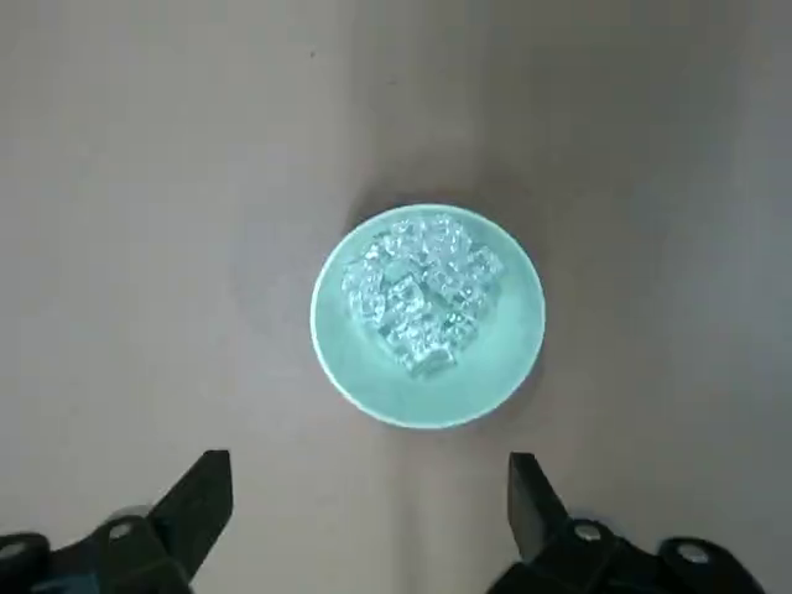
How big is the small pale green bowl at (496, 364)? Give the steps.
True span ≈ 13.5 cm
Edges: (311, 316), (545, 316)
Apparent span = 545 - 311 = 234 px
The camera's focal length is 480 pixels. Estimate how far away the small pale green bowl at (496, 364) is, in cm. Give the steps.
Distance = focal length * true span / apparent span = 480 * 13.5 / 234 = 27.7 cm
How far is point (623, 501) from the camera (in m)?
0.361
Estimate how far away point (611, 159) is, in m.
0.299
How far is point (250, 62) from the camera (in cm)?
28.9
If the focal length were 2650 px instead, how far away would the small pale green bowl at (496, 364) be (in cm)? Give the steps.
Distance = focal length * true span / apparent span = 2650 * 13.5 / 234 = 152.9 cm
